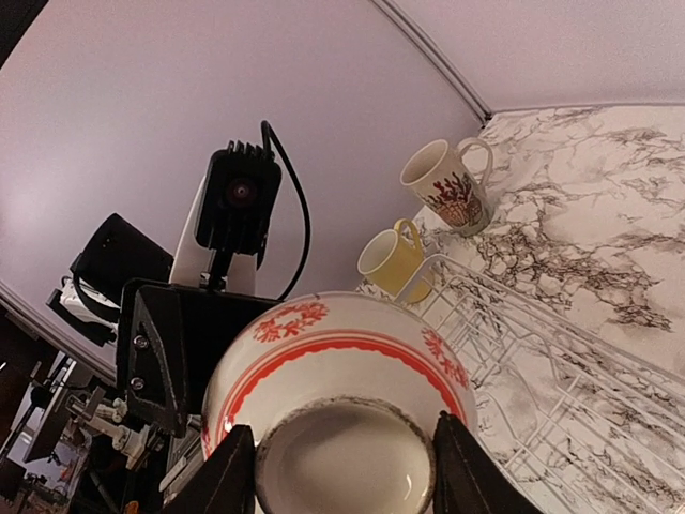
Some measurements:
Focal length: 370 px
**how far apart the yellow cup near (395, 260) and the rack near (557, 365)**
roughly 26.3 cm

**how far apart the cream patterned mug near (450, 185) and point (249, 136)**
roughly 40.3 cm

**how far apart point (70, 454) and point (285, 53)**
roughly 413.9 cm

